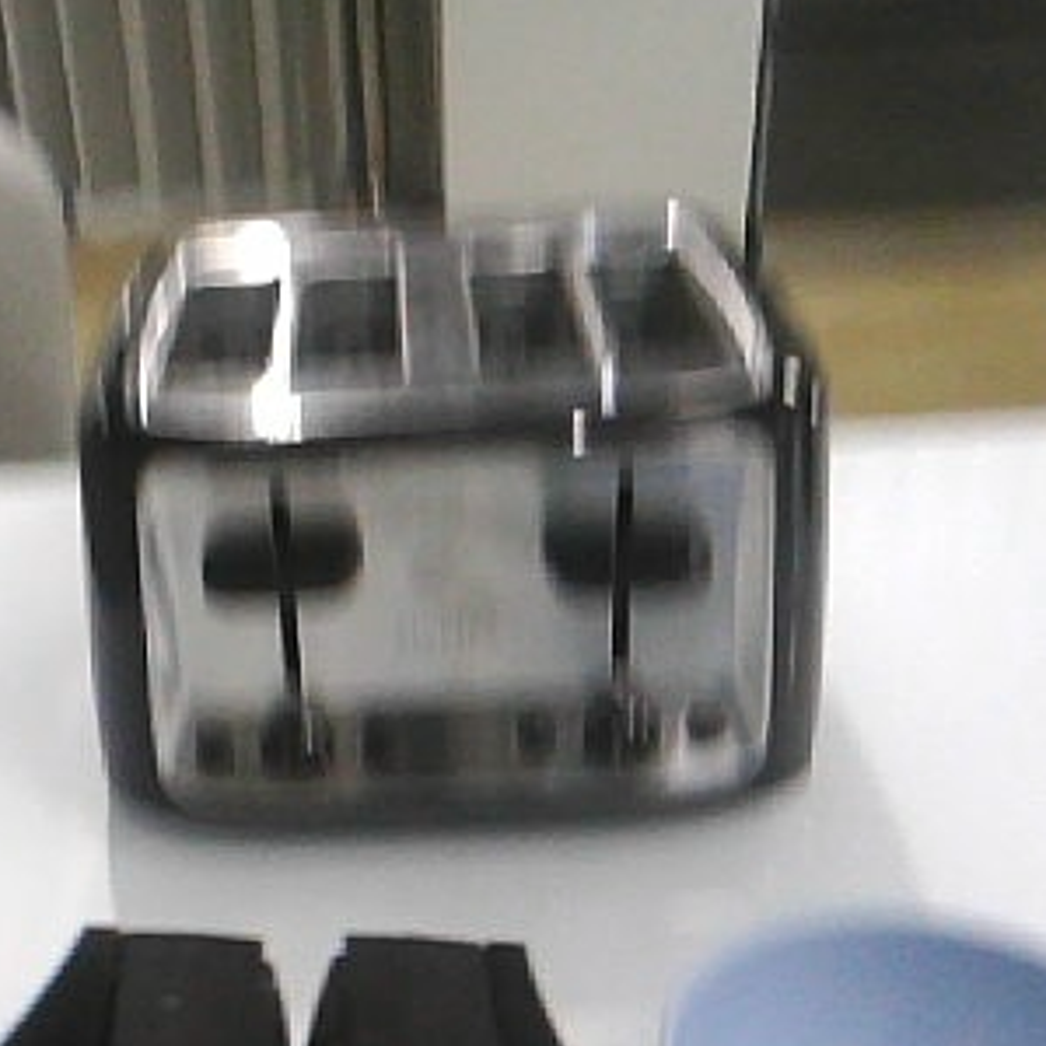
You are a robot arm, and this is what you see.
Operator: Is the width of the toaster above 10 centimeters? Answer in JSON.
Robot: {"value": true}
